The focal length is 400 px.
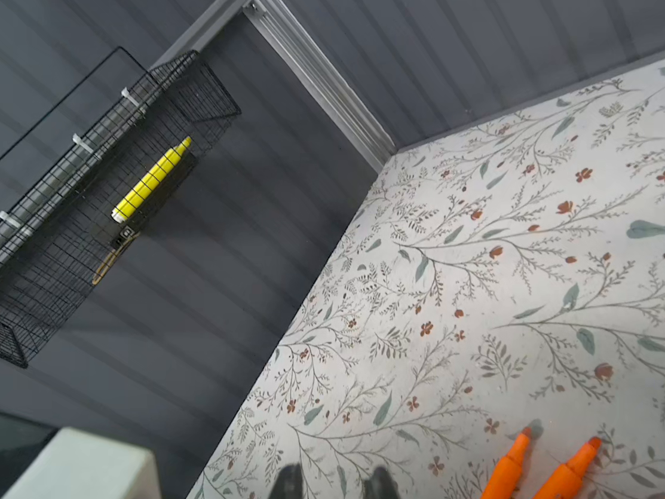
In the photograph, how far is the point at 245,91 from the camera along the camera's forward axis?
701 mm

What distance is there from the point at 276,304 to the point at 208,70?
14.36 inches

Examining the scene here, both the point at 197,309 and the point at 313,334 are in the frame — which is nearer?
the point at 313,334

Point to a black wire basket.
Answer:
(94, 210)

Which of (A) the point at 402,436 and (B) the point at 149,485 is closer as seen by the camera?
(B) the point at 149,485

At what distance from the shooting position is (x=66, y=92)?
1.816ft

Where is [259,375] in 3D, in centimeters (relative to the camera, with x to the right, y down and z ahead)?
(-12.3, 19.9, 67.4)

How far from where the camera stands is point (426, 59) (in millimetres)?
626

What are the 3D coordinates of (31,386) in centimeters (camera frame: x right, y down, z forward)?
(-38.6, 16.6, 51.7)

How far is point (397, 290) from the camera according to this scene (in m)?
0.506

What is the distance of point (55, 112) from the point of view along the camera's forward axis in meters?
0.546

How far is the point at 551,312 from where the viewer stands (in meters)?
0.330

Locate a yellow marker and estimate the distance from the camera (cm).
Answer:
(153, 178), 46.7 cm

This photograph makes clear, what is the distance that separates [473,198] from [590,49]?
0.213m

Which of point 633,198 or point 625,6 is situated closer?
point 633,198

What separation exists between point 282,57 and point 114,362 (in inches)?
21.60

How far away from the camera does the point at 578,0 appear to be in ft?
1.498

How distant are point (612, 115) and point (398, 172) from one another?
353 millimetres

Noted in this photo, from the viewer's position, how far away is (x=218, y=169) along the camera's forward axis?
66.5 centimetres
